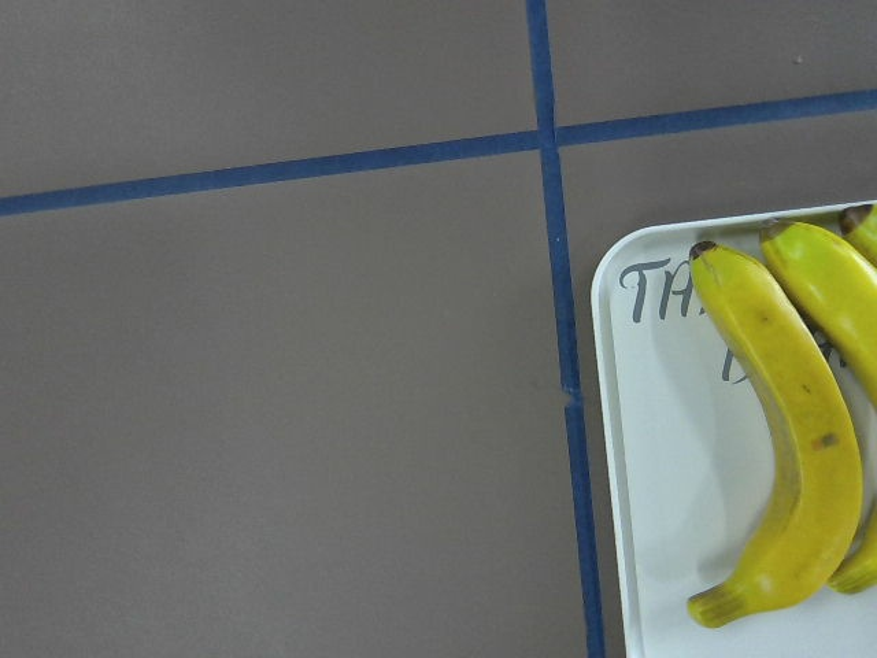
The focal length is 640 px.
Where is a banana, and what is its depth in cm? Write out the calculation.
Location: (788, 424)
Edge pixels: (775, 610), (776, 281)
Span in pixels = √((776 - 775)² + (610 - 281)²) = 329 px
Actual span ≈ 16.4 cm
Distance = focal length × actual span / span in pixels = 640 × 16.4 / 329 = 31.9 cm
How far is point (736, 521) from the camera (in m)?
0.34
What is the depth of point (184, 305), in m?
0.35
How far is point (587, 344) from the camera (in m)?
0.34
